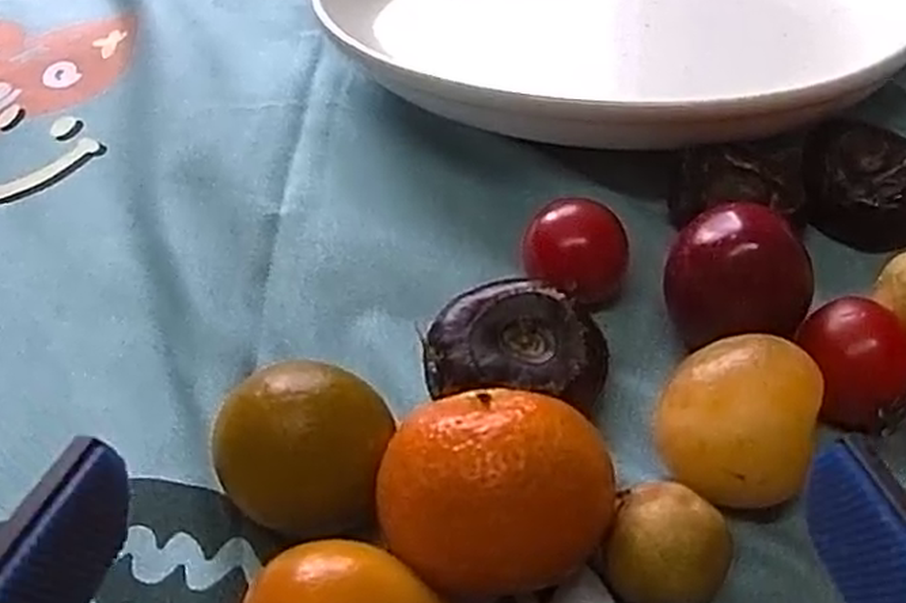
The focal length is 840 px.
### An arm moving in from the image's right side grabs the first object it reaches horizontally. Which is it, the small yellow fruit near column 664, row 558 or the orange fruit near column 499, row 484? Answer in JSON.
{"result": "the small yellow fruit"}

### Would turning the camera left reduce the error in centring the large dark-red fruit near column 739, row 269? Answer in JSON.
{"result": "no"}

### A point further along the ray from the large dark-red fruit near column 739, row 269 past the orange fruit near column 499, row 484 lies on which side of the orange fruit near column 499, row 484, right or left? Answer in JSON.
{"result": "left"}

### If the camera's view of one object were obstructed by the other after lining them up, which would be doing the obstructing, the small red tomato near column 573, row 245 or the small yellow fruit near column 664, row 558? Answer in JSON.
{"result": "the small yellow fruit"}

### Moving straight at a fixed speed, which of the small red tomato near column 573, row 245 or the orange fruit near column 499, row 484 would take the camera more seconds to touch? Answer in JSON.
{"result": "the small red tomato"}

